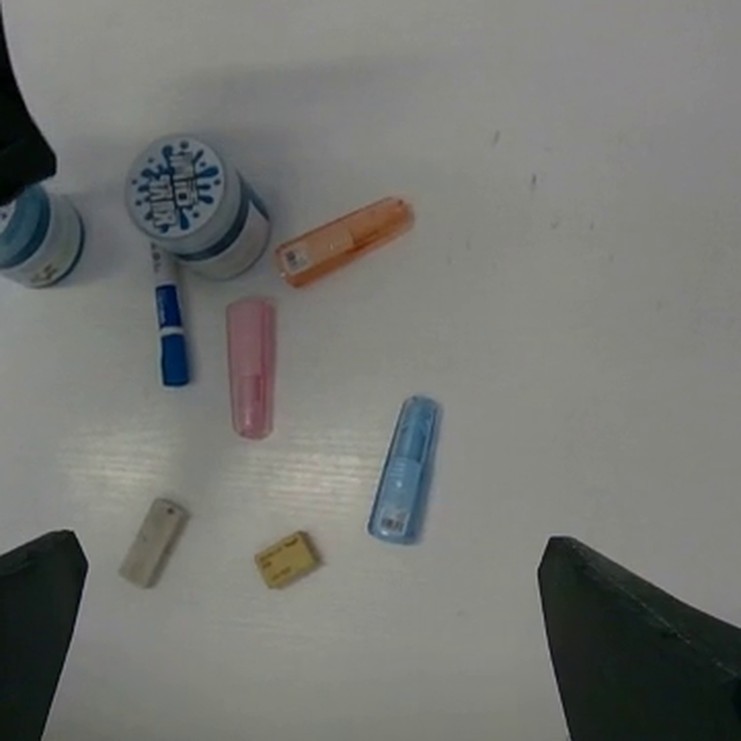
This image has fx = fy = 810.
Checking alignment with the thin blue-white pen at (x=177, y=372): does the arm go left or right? left
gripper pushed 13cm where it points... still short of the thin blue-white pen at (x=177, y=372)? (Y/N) Y.
